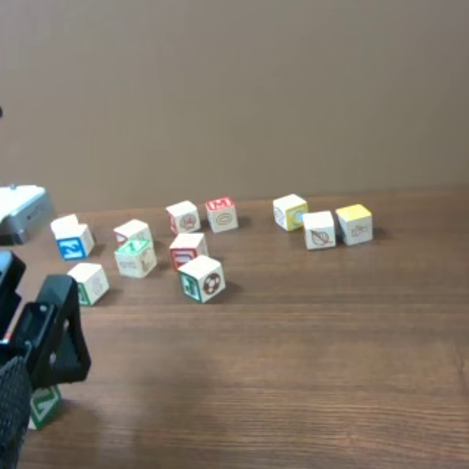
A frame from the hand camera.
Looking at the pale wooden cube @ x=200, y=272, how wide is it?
0.041 m or so.
